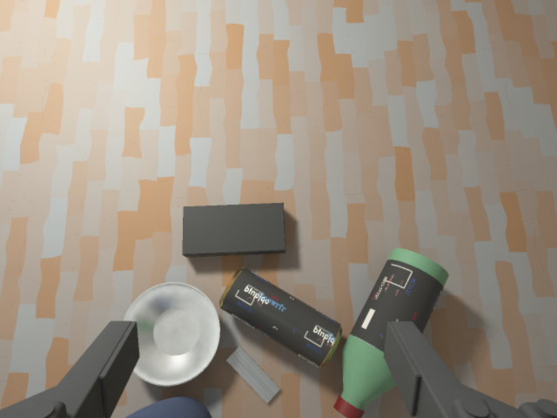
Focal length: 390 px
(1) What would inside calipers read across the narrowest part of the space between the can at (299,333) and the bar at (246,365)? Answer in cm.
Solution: 3
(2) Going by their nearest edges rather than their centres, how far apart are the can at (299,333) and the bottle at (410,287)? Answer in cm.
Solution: 1
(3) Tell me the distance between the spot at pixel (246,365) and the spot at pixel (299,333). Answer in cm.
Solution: 8
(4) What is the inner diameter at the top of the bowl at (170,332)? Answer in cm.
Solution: 11
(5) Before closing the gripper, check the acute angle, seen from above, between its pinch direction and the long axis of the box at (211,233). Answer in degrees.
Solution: 3
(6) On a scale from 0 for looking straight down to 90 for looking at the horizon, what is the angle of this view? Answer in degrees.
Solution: 15
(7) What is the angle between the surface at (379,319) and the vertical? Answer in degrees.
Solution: 56
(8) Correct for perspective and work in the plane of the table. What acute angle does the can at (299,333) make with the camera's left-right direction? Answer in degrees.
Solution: 30
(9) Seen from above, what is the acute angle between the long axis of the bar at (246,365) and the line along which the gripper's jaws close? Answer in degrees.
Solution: 44
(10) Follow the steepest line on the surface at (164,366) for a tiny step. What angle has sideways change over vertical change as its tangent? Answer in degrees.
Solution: 50
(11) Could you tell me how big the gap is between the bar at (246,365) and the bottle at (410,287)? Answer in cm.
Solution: 6
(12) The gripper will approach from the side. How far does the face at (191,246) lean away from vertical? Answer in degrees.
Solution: 90
